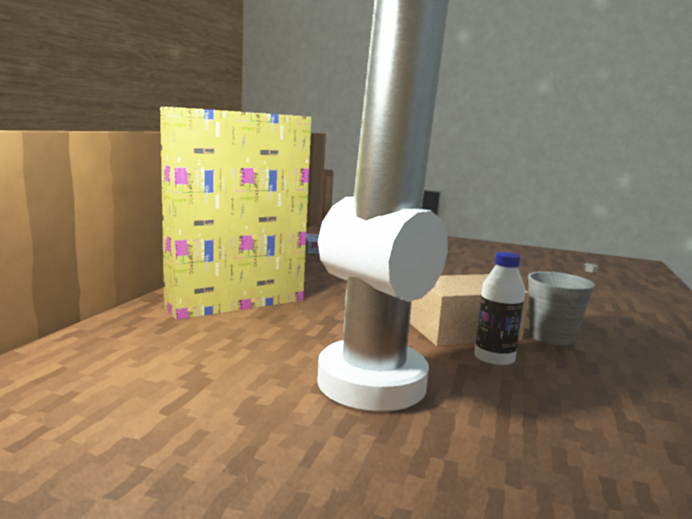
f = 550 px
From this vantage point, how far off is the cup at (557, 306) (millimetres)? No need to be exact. It's roughly 764 millimetres from the lens.
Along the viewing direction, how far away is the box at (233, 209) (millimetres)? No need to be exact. 799 millimetres or so.
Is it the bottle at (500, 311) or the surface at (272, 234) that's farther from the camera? The surface at (272, 234), I'd say.
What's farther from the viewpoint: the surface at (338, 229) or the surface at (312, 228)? The surface at (312, 228), it's more distant.
